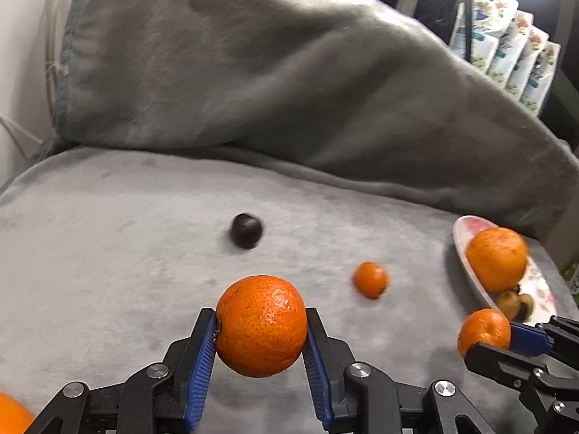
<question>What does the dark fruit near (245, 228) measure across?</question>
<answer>About 23 millimeters</answer>
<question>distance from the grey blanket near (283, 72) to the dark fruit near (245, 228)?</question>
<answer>About 147 millimeters</answer>
